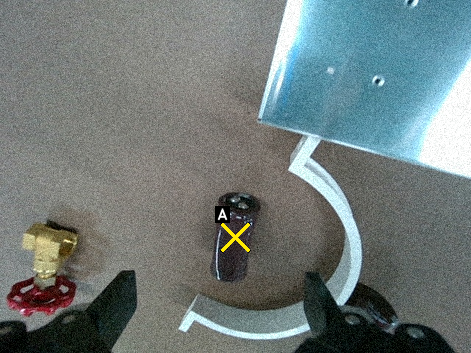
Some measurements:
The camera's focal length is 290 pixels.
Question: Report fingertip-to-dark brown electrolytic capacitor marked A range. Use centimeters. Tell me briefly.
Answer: 4.0cm in a straight line.

